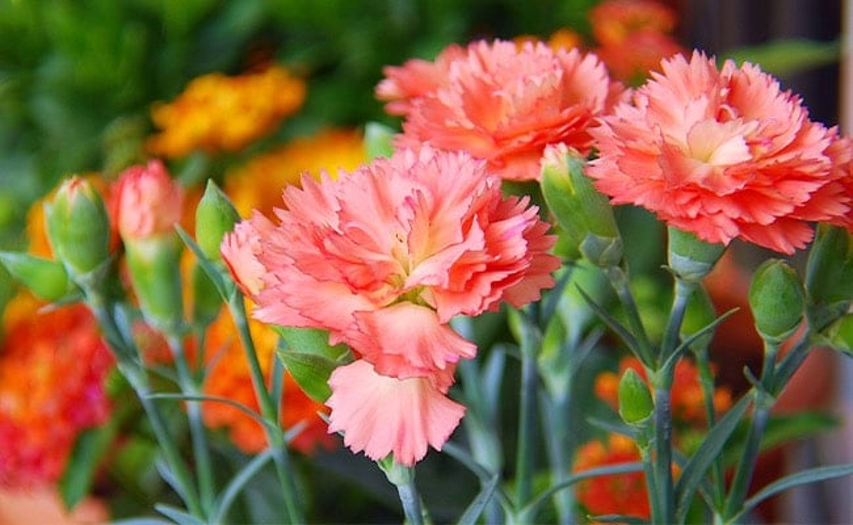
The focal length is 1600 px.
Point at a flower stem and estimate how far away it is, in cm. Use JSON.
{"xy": [525, 425], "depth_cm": 36.9}
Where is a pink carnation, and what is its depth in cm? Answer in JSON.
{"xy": [721, 155], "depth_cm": 29.7}
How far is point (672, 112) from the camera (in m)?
0.30
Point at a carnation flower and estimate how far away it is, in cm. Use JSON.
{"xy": [395, 281], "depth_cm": 29.7}
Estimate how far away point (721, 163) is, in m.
0.30
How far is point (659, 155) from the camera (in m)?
0.29
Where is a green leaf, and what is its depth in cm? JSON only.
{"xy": [706, 457], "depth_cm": 32.9}
